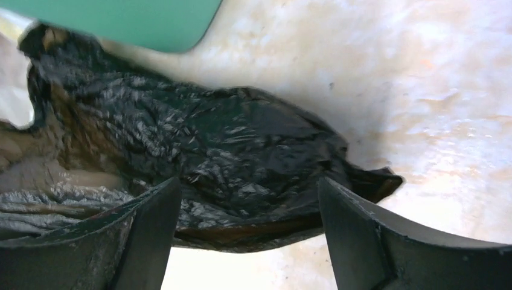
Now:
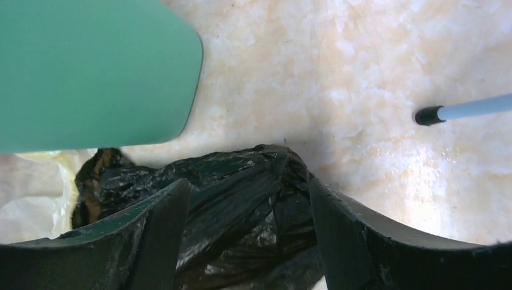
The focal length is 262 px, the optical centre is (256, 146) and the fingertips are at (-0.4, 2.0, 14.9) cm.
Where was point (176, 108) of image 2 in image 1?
[193, 10]
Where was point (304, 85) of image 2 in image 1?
[382, 9]
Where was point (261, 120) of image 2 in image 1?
[306, 49]
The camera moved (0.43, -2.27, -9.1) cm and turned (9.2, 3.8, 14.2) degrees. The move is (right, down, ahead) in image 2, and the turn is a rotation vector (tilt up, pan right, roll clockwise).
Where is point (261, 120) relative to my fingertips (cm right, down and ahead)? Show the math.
In image 1: (306, 49)
Lens distortion: small
Without the rotation = (306, 49) rotated by (-9.2, -3.8, -14.2) degrees = (268, 88)
Shift in y = 88 - 120 = -32 px
Pixels from centre = 88 - 146 = -58 px
Depth = (focal length · move down - pixels from centre · move ahead) / shift = (262 · (-2.27) - (-58) · (-9.1)) / (-32) = (-594.74 - 527.8) / (-32) = -1122.54 / (-32) = 35.1 cm
Right of the camera = (x - centre x) · depth / focal length = (261 - 256) · 35.1 / 262 = 0.7 cm
Down from the camera = (y - centre y) · depth / focal length = (120 - 146) · 35.1 / 262 = -3.5 cm
Offset = (right, down, depth) - fingertips = (0.7, -3.5, 35.1) - (-0.4, 2.0, 14.9) = (1.1, -5.5, 20.2) cm
Between the fingers? no
